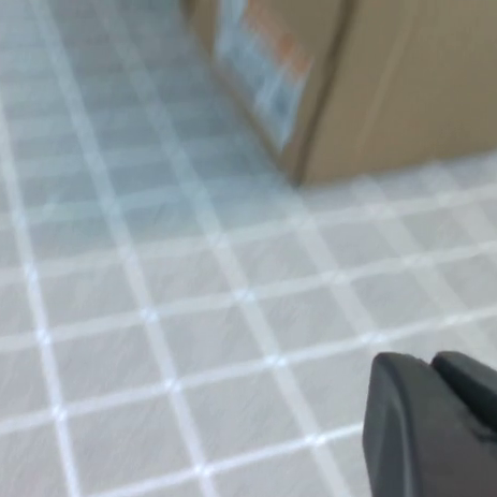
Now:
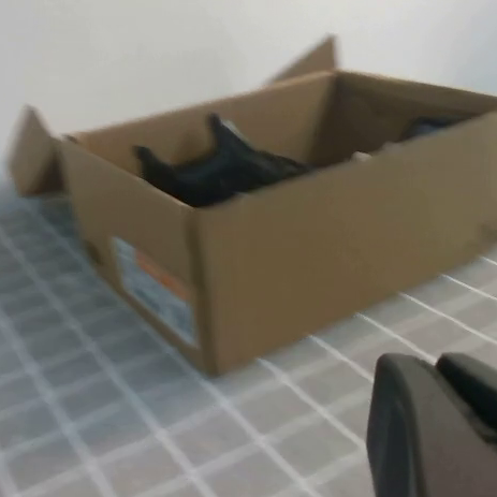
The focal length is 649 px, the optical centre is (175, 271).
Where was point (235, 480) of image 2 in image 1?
[294, 317]
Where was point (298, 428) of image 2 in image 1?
[386, 275]
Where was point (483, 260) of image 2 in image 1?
out of view
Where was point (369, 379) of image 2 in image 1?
[490, 236]
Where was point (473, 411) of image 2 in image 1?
on the gripper
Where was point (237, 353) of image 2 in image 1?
[334, 165]
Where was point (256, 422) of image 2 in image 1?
[334, 254]
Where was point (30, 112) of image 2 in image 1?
out of view
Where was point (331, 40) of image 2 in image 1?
out of view
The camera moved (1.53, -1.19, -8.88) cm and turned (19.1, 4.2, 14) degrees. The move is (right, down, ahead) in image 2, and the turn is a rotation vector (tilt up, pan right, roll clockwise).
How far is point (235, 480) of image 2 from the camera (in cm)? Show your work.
Same point in image 1: (294, 317)
Lens distortion: small
With the camera's turn undone = (294, 317) rotated by (-19.1, -4.2, -14) degrees = (288, 517)
Shift in x = 288 - 235 = 53 px
Pixels from centre = 288 - 175 = 113 px
Depth = (focal length · move right - pixels from centre · move ahead) / shift = (649 · 1.53 - 113 · (-8.88)) / 53 = (992.97 - (-1003.44)) / 53 = 1996.41 / 53 = 37.7 cm
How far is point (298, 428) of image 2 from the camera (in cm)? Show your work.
Same point in image 1: (386, 275)
Lens distortion: small
With the camera's turn undone = (386, 275) rotated by (-19.1, -4.2, -14) degrees = (364, 447)
Shift in x = 364 - 298 = 66 px
Pixels from centre = 364 - 175 = 189 px
Depth = (focal length · move right - pixels from centre · move ahead) / shift = (649 · 1.53 - 189 · (-8.88)) / 66 = (992.97 - (-1678.32)) / 66 = 2671.29 / 66 = 40.5 cm
